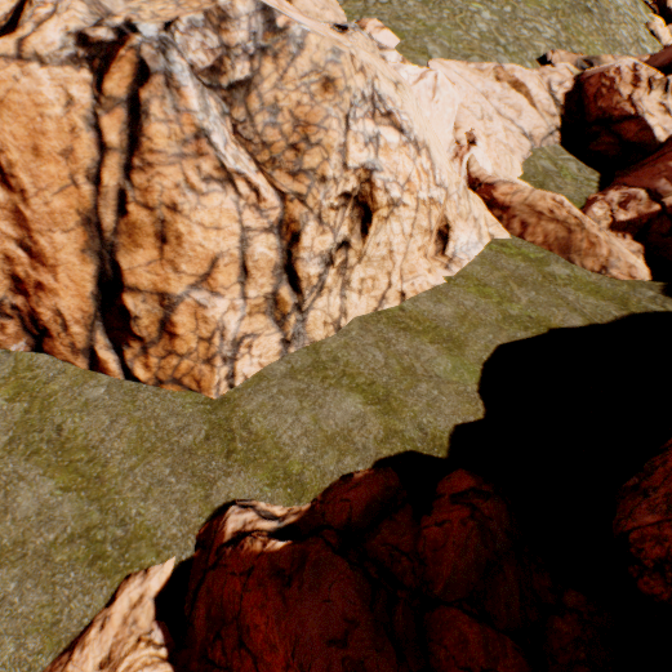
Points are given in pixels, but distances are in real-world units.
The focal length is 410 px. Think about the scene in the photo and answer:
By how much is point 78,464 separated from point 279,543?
16.8 ft

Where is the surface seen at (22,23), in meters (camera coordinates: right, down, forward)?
(-6.96, -6.96, 9.27)

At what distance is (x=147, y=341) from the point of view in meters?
10.5

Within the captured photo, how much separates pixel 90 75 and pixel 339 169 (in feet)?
19.0

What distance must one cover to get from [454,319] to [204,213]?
798 centimetres

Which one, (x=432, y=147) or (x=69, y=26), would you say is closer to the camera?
(x=69, y=26)

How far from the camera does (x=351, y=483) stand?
917 centimetres

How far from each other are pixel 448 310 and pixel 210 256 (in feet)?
24.6

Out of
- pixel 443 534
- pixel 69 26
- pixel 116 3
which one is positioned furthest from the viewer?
pixel 116 3

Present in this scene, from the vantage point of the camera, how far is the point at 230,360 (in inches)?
419

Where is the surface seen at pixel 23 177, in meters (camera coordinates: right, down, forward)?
(-7.10, -3.63, 9.59)

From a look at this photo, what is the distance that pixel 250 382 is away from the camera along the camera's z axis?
11.0 m

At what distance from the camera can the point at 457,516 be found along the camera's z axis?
8260 mm

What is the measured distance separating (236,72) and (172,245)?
452 centimetres

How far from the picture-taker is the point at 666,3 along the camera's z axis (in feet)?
136

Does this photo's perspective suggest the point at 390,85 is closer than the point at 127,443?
No

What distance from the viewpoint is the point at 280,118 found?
33.2ft

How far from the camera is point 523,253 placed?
51.8ft

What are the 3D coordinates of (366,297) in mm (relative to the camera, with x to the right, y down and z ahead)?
(963, -1201, 12592)

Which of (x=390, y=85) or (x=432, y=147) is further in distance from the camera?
(x=432, y=147)

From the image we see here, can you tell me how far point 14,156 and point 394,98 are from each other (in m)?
9.24

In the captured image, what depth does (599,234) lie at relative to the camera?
15.6m

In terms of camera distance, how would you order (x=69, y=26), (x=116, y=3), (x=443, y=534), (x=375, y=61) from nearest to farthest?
(x=443, y=534), (x=69, y=26), (x=116, y=3), (x=375, y=61)
